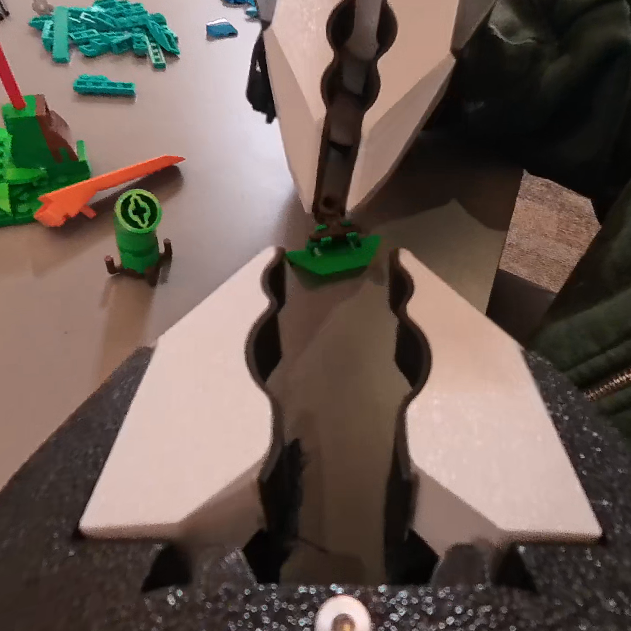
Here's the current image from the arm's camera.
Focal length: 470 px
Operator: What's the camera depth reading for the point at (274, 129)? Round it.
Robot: approx. 0.27 m
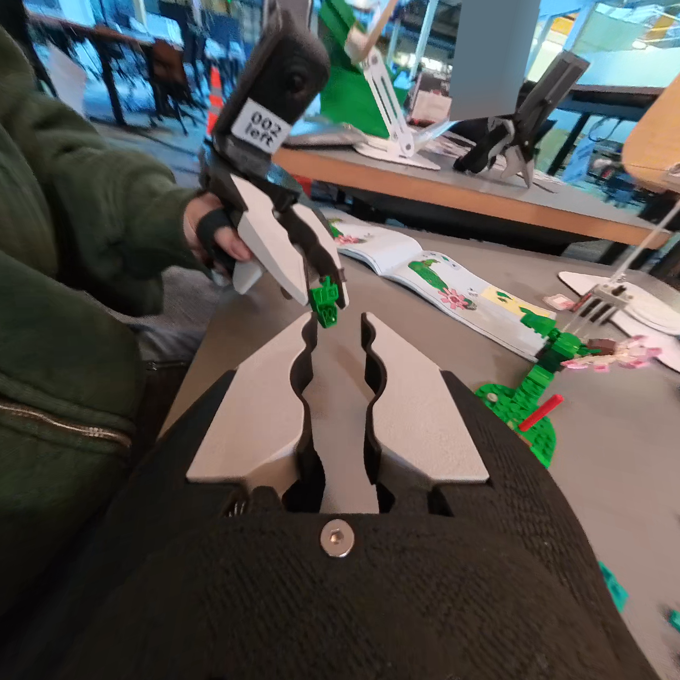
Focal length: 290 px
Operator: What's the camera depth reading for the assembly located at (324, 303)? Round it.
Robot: approx. 0.17 m
